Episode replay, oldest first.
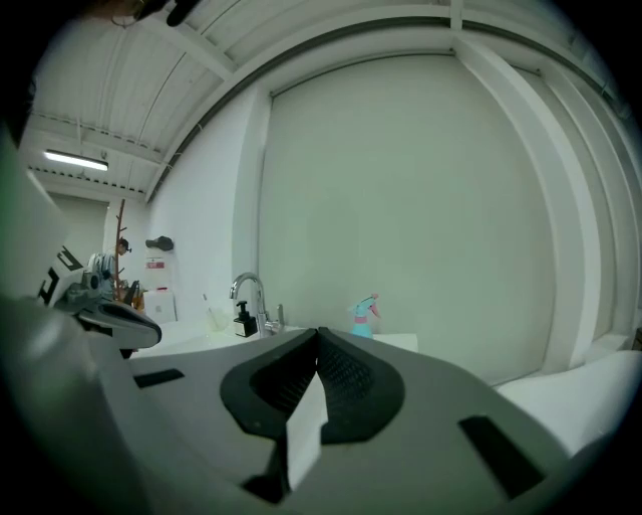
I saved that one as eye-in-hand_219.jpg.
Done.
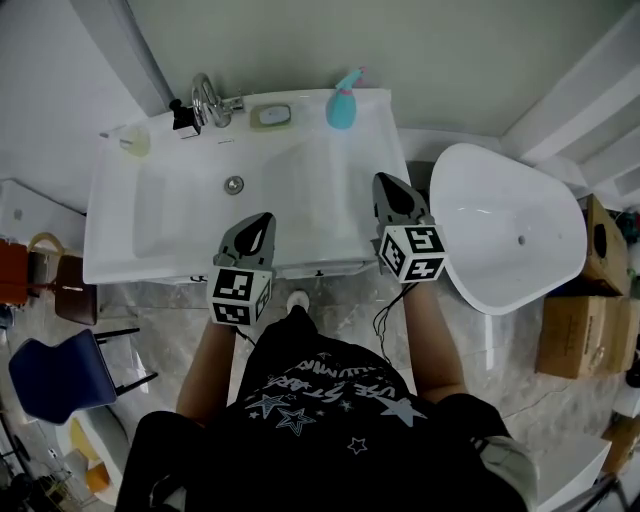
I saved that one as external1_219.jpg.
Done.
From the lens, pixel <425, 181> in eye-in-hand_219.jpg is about 48.9 cm away.
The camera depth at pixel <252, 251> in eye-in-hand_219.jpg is 78.3 cm.
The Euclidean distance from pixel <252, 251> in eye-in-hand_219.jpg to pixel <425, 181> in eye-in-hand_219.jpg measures 86.8 cm.
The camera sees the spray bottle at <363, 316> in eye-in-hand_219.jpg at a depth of 36.6 cm.
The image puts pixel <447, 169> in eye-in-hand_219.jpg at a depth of 45.0 cm.
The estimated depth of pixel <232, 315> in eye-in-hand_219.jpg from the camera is 63.0 cm.
